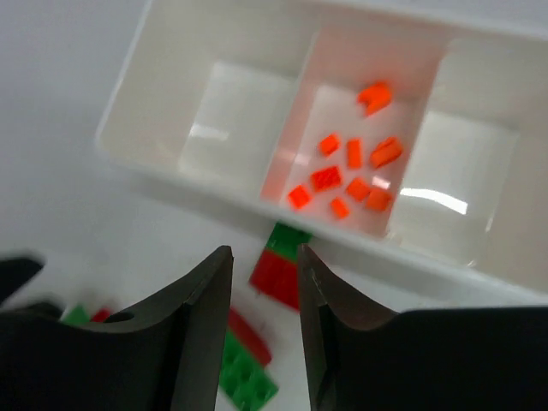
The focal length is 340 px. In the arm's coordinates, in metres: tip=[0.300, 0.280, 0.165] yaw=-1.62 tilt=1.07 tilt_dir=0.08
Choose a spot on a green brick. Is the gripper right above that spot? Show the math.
Green brick: at (244, 381)
Where the gripper would land: (307, 259)
Gap right in the picture ≈ -0.041 m
Gap up in the picture ≈ -0.086 m
Picture right, in the arm's axes = (cos(yaw), sin(yaw)) = (cos(-1.62), sin(-1.62)) = (-0.049, -0.999)
Picture up, in the arm's axes = (-sin(yaw), cos(yaw)) = (0.999, -0.049)
Move = gap right × picture right + gap up × picture up = -0.041 × (-0.049, -0.999) + (-0.086) × (0.999, -0.049) = (-0.084, 0.045) m
Target = tip + move = (0.300, 0.280) + (-0.084, 0.045) = (0.216, 0.325) m
Distance to move = √((-0.084)² + 0.045²) = 0.095 m
Lined up (within 0.02 m)? 0.095 ≥ 0.02, so no
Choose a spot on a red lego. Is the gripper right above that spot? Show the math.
Red lego: at (272, 277)
Where the gripper would land: (307, 259)
Gap right in the picture ≈ -0.024 m
Gap up in the picture ≈ -0.014 m
Picture right, in the arm's axes = (cos(yaw), sin(yaw)) = (cos(-1.62), sin(-1.62)) = (-0.049, -0.999)
Picture up, in the arm's axes = (-sin(yaw), cos(yaw)) = (0.999, -0.049)
Move = gap right × picture right + gap up × picture up = -0.024 × (-0.049, -0.999) + (-0.014) × (0.999, -0.049) = (-0.013, 0.025) m
Target = tip + move = (0.300, 0.280) + (-0.013, 0.025) = (0.287, 0.305) m
Distance to move = √((-0.013)² + 0.025²) = 0.028 m
Lined up (within 0.02 m)? 0.028 ≥ 0.02, so no
